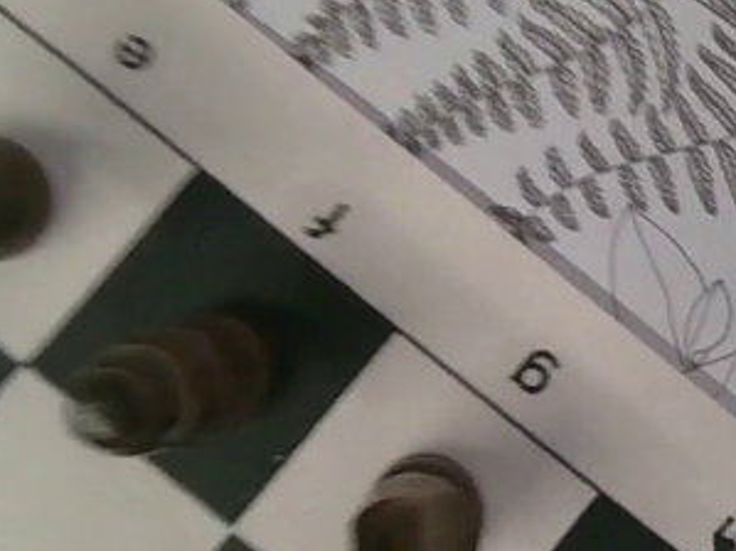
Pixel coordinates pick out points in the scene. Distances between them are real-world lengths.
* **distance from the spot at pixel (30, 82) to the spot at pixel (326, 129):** 4 centimetres
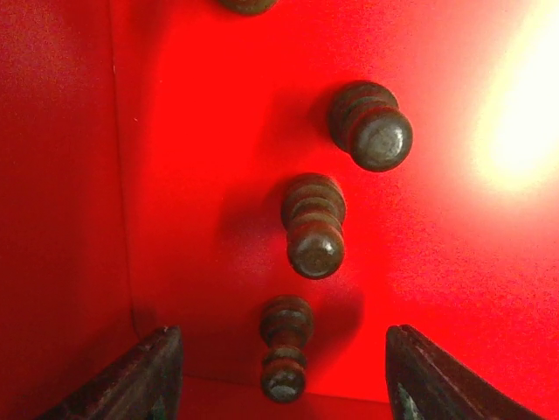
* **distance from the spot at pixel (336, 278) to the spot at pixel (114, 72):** 8 centimetres
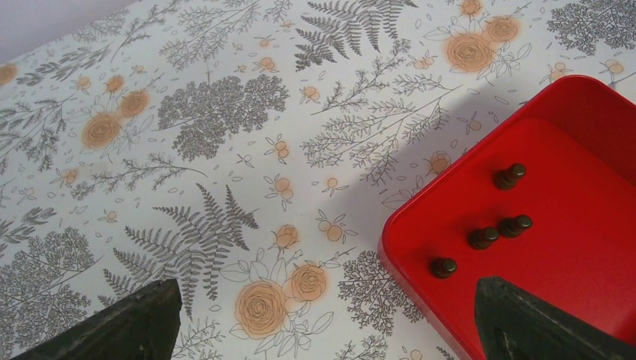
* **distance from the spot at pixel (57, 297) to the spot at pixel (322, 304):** 22 centimetres
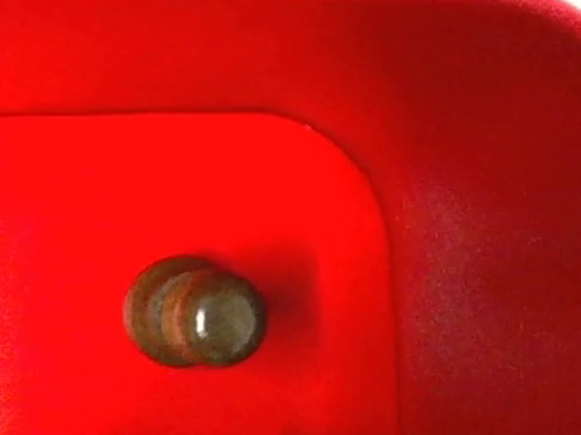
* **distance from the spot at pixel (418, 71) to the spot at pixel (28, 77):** 4 centimetres
